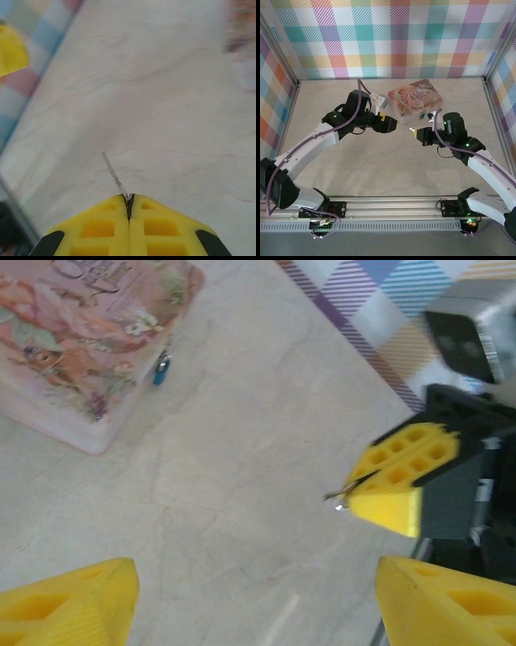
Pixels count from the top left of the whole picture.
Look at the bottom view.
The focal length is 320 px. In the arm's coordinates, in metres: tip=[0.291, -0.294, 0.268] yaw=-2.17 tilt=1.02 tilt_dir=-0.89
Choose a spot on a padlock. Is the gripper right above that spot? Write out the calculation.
Padlock: at (162, 369)
Going straight down, the gripper lands at: (140, 608)
Error right in the picture ~ -0.020 m (measured parallel to the ground, though from here the point appears right of the landing spot)
Error up in the picture ~ 0.239 m
Picture right, in the arm's axes = (cos(yaw), sin(yaw)) = (cos(-2.17), sin(-2.17)) = (-0.564, -0.826)
Picture up, in the arm's axes = (-sin(yaw), cos(yaw)) = (0.826, -0.564)
Move = error right * picture right + error up * picture up = -0.020 * (-0.564, -0.826) + 0.239 * (0.826, -0.564) = (0.209, -0.118) m
Goal = tip + move = (0.291, -0.294) + (0.209, -0.118) = (0.500, -0.412) m
Length of the move = sqrt(0.209**2 + (-0.118)**2) = 0.240 m
Lined up (within 0.02 m)? 0.240 >= 0.02, so no
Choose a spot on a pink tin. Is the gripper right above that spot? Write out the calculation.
Pink tin: at (89, 332)
Going straight down, the gripper lands at: (140, 608)
Error right in the picture ~ -0.092 m
Error up in the picture ~ 0.220 m
Picture right, in the arm's axes = (cos(yaw), sin(yaw)) = (cos(-2.17), sin(-2.17)) = (-0.564, -0.826)
Picture up, in the arm's axes = (-sin(yaw), cos(yaw)) = (0.826, -0.564)
Move = error right * picture right + error up * picture up = -0.092 * (-0.564, -0.826) + 0.220 * (0.826, -0.564) = (0.234, -0.048) m
Goal = tip + move = (0.291, -0.294) + (0.234, -0.048) = (0.525, -0.342) m
Length of the move = sqrt(0.234**2 + (-0.048)**2) = 0.239 m
Lined up (within 0.02 m)? 0.239 >= 0.02, so no
